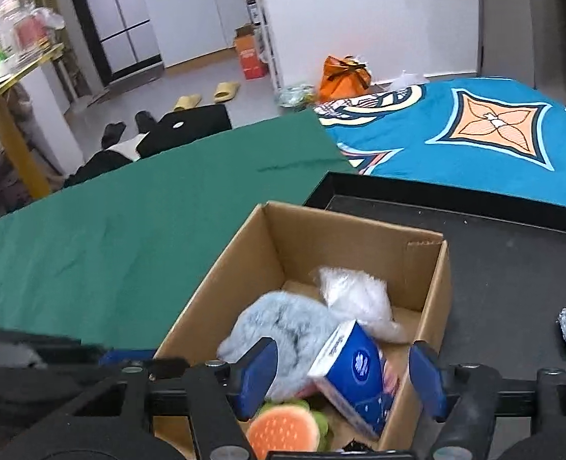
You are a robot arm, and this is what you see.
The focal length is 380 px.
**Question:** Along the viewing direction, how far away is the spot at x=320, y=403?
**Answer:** The camera is 26.6 cm from the spot at x=320, y=403.

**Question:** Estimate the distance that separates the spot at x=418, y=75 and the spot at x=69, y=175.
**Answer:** I'd say 168.9 cm.

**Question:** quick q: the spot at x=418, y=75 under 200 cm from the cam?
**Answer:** yes

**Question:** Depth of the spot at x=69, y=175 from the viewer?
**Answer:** Depth: 169.2 cm.

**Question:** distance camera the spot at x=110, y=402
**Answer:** Looks like 8.0 cm.

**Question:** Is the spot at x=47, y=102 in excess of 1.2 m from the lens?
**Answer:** yes

